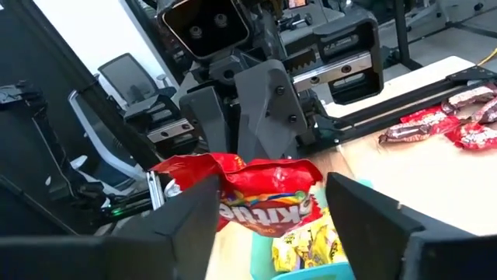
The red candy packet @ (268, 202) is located 10 millimeters from the end effector's fingertips.
